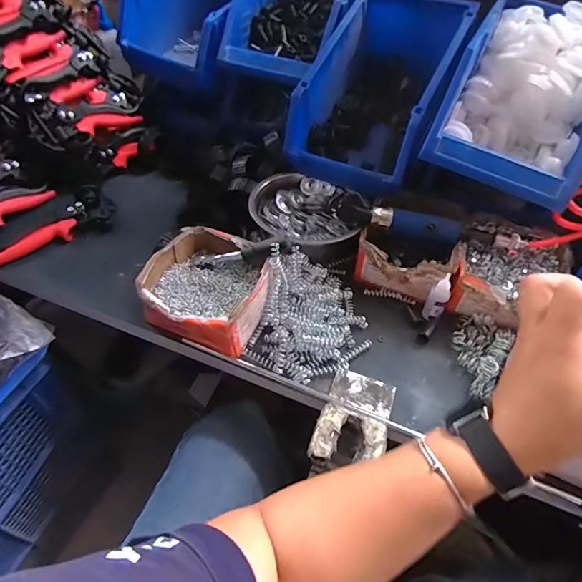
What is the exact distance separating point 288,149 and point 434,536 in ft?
1.841

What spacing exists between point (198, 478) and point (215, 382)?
20.07 inches

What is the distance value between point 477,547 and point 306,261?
1.531 feet

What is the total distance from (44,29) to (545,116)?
2.725 feet

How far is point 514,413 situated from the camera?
27.5 centimetres

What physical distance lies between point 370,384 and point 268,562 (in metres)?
0.250

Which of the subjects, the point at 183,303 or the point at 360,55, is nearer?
the point at 183,303

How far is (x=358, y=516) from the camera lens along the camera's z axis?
0.980 feet

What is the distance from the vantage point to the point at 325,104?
0.719 metres

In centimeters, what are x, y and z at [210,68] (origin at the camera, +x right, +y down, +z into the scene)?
(-15.4, -42.9, 77.0)

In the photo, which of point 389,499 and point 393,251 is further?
point 393,251

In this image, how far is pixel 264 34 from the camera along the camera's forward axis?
815mm

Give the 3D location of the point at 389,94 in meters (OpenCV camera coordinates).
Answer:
(0.185, -0.370, 0.759)

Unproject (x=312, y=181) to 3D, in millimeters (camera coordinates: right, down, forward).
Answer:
(37, -188, 690)

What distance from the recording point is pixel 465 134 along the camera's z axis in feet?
1.872

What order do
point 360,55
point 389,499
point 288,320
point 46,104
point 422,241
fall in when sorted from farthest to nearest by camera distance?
point 360,55 > point 46,104 > point 422,241 > point 288,320 > point 389,499

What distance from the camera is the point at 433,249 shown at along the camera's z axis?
609 millimetres

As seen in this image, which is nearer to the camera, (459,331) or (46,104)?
(459,331)

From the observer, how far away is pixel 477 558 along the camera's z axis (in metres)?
0.565

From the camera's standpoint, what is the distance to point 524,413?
0.271 m

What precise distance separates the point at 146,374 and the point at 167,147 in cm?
47.0

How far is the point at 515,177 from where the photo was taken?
1.761ft

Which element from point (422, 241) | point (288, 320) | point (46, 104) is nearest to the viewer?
point (288, 320)
